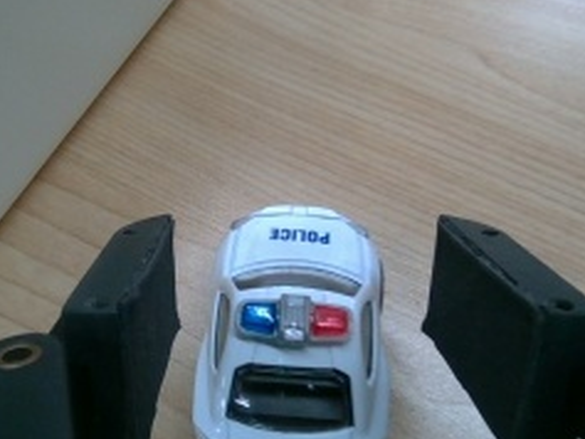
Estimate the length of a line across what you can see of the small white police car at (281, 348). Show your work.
Real size ≈ 3.2 cm
Edges: (202, 341), (386, 359)
Size in the image = √((386 − 202)² + (359 − 341)²) = 185 px
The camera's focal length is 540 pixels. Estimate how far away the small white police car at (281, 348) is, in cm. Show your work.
Depth = focal length × real size / size in the image = 540 × 3.2 / 185 = 9.3 cm
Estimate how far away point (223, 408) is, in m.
0.089
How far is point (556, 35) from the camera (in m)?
0.176
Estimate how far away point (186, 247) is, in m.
0.150
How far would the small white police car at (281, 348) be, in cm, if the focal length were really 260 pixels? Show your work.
Depth = focal length × real size / size in the image = 260 × 3.2 / 185 = 4.5 cm
